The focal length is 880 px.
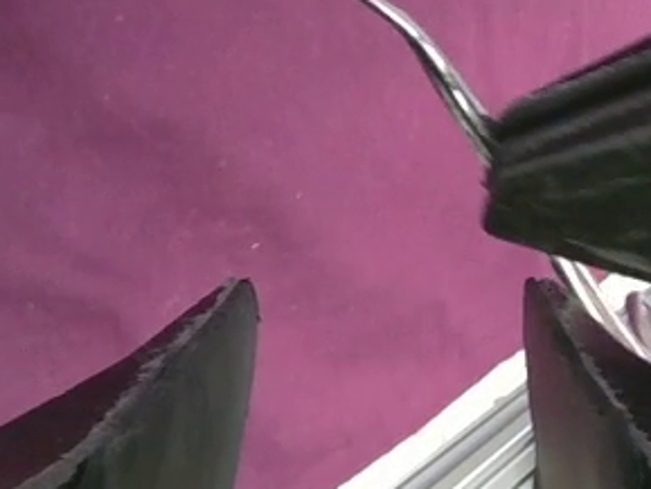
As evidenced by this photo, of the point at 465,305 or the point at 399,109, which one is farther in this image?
the point at 465,305

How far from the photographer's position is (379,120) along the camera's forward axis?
12.43 inches

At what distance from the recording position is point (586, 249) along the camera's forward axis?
0.12 metres

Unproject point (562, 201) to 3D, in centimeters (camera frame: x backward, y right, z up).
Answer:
(-11.5, 3.2, 0.6)

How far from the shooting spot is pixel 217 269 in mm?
286

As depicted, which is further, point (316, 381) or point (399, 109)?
point (316, 381)

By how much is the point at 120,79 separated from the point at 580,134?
0.15 m

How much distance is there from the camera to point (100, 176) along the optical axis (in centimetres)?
24.1

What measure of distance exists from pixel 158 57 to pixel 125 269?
0.06m

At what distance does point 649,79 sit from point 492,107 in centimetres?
26.3

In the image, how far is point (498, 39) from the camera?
349 mm

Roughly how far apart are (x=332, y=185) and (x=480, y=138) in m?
0.19

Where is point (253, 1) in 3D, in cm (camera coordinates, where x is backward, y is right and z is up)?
(-25.4, -2.1, 7.1)

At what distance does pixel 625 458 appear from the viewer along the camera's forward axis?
0.08m

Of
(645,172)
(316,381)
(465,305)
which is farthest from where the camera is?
(465,305)

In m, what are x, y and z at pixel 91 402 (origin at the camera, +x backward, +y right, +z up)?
(-0.099, -0.024, -0.016)

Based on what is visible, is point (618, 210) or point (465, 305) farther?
point (465, 305)

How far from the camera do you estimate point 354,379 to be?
36.5cm

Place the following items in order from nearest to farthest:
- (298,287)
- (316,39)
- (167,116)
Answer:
(167,116) < (316,39) < (298,287)

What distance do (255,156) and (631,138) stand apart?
185mm

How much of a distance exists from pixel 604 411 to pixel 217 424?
0.05 m

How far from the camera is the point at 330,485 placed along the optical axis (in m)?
0.38

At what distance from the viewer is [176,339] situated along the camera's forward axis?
0.12 meters
